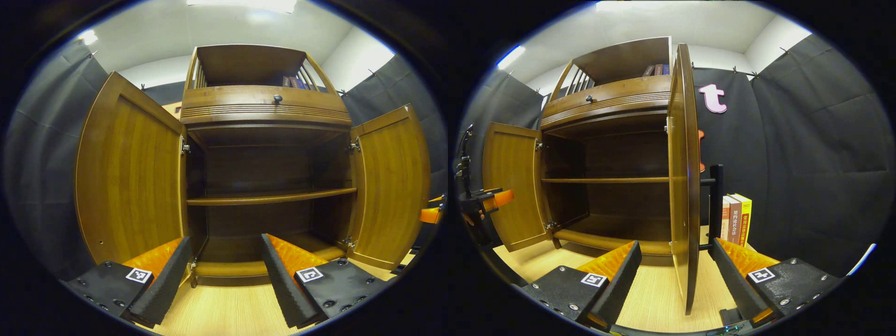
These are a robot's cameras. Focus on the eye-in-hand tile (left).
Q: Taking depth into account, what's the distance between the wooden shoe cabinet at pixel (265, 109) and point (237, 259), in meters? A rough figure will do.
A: About 0.58 meters apart.
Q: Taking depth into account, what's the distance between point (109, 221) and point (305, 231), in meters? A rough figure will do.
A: About 0.85 meters apart.
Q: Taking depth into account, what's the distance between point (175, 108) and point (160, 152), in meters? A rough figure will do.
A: About 0.82 meters apart.
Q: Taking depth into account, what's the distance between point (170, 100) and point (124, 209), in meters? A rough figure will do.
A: About 1.06 meters apart.
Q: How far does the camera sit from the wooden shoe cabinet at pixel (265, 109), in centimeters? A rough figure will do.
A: 38 centimeters from the camera.
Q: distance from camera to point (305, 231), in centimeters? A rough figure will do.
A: 66 centimeters, roughly.
